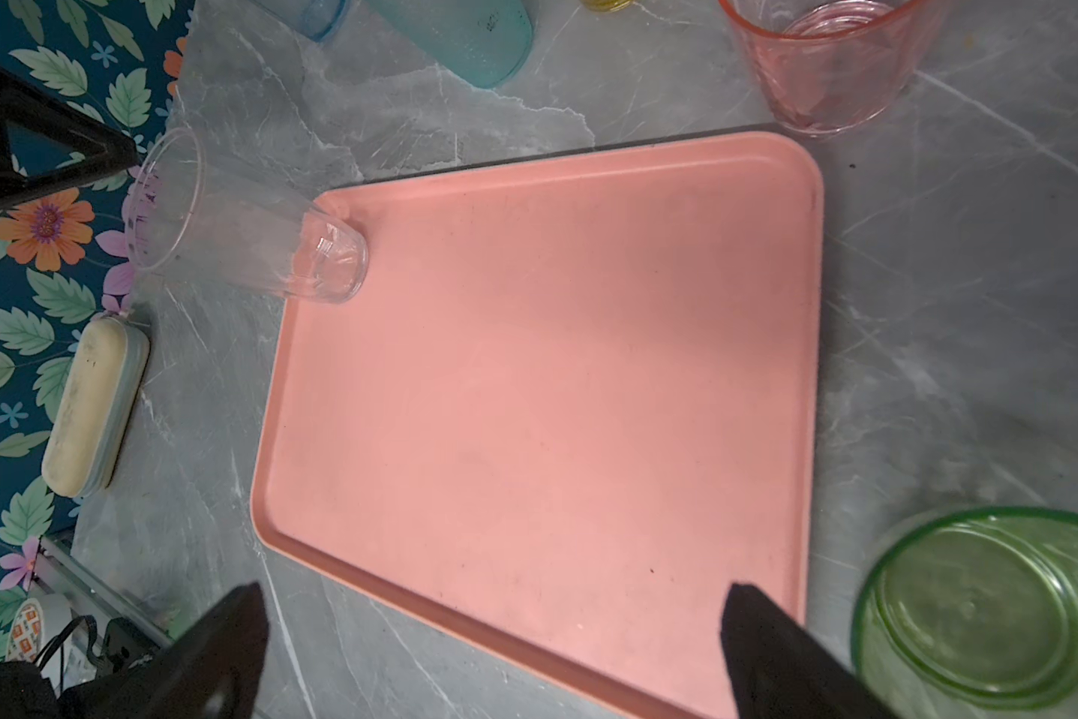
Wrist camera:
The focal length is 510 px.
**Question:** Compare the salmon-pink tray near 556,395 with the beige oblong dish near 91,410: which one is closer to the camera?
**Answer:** From the camera's viewpoint, the closer of the salmon-pink tray near 556,395 and the beige oblong dish near 91,410 is the salmon-pink tray.

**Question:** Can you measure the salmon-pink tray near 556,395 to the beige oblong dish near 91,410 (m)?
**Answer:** The distance of the salmon-pink tray near 556,395 from the beige oblong dish near 91,410 is about 0.513 m.

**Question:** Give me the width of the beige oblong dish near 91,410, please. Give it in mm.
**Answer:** The beige oblong dish near 91,410 measures 72 mm across.

